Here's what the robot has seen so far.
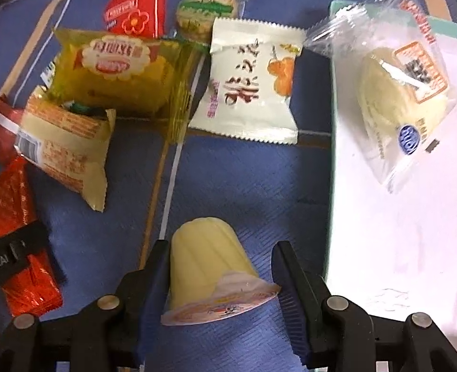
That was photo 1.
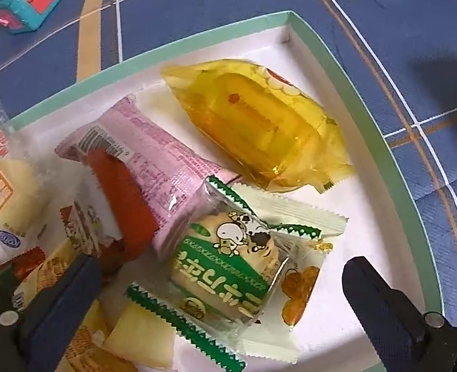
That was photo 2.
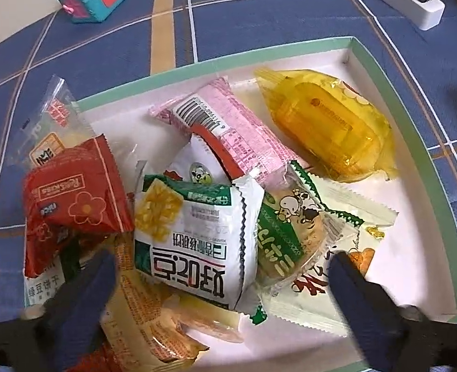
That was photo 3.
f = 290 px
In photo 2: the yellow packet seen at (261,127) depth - 5.5 inches
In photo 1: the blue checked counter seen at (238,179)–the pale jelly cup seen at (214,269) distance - 3.3 inches
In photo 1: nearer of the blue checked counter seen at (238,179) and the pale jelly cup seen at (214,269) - the pale jelly cup
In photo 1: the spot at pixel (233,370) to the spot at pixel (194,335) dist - 1.2 inches
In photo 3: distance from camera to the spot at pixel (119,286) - 5.5 inches
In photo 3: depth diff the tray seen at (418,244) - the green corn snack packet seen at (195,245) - 1.5 inches
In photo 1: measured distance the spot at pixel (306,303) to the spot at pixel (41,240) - 6.6 inches
